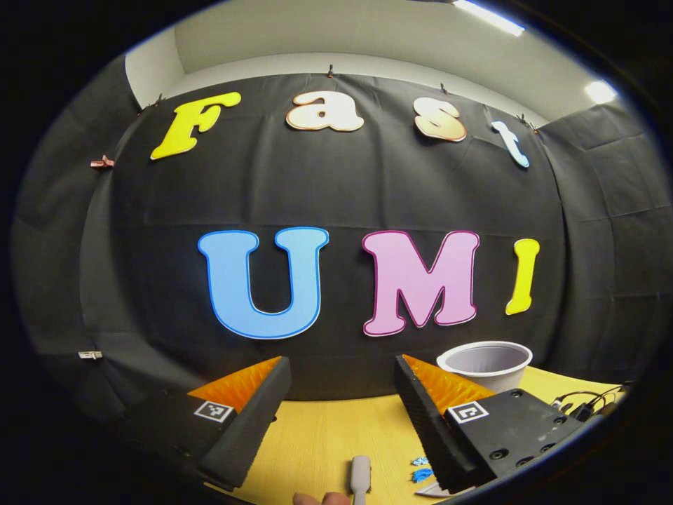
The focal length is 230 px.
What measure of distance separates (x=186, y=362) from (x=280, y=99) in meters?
0.937

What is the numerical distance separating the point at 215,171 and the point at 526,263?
997 mm

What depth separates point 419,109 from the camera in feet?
1.808

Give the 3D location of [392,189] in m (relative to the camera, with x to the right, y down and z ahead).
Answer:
(0.140, -0.181, 0.528)

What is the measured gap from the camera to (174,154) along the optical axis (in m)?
0.482

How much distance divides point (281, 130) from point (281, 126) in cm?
1.8

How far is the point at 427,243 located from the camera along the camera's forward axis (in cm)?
53.1

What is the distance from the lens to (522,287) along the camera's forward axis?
1.812ft

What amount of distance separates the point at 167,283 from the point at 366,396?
0.678 meters

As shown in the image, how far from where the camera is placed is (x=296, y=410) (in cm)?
44.7

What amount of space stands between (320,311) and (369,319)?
0.123 meters

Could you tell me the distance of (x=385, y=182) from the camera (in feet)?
1.728

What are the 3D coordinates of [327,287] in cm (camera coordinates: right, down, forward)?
(-2.1, 9.3, 51.3)

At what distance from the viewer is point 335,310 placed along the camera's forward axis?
1.692 feet

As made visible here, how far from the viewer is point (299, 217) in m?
0.507

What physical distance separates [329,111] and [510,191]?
0.633 meters

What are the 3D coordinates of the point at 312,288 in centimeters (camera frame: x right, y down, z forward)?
(-5.5, 9.3, 50.0)

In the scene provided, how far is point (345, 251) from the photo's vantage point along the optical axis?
0.515m
